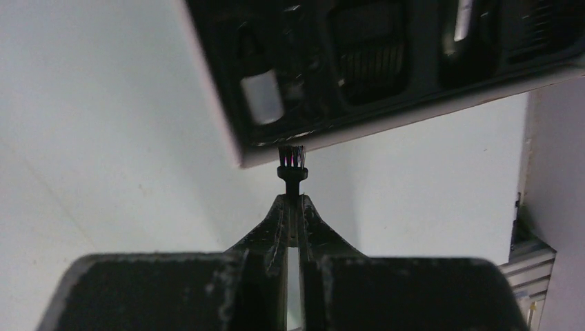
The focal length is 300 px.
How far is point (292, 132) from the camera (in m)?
0.197
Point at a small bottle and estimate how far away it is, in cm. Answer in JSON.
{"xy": [259, 82], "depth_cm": 18.3}
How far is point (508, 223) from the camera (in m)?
0.343
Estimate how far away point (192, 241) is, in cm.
28.5
